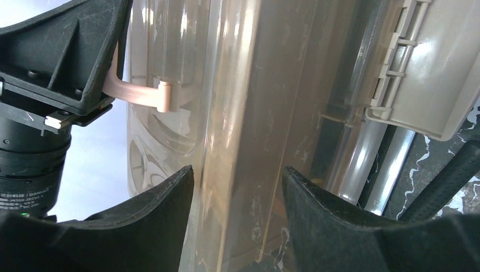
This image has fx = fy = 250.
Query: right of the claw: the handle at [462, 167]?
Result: Yes.
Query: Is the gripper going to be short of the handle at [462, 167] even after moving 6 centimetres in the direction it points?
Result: No.
